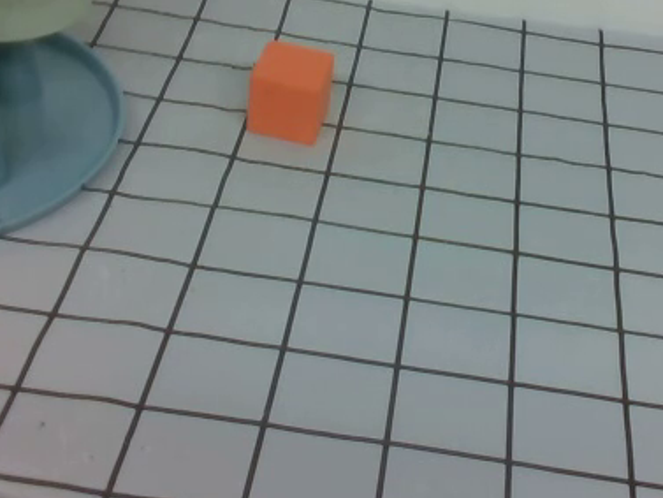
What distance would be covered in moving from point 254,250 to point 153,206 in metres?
0.055

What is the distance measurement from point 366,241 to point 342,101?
0.374ft

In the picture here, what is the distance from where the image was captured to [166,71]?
59.8 cm

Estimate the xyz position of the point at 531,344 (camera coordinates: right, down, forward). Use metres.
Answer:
(0.089, 0.043, 0.471)

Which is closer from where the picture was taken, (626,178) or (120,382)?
(120,382)

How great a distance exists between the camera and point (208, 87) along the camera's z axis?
0.590m

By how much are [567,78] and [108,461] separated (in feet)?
1.189

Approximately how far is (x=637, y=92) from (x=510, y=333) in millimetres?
224

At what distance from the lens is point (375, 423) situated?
0.433 metres

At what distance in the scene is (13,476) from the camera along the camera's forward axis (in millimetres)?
403

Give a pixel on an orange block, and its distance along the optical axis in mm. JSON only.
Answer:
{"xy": [289, 92], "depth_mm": 544}

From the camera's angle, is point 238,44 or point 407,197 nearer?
point 407,197

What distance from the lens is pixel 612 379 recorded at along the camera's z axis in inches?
18.12

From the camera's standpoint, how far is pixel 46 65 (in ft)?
1.898

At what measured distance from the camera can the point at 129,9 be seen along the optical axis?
0.639 meters

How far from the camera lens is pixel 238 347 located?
17.93 inches

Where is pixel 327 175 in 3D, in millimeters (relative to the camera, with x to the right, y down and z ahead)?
(-2, -38, 544)

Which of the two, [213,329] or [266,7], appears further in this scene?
[266,7]
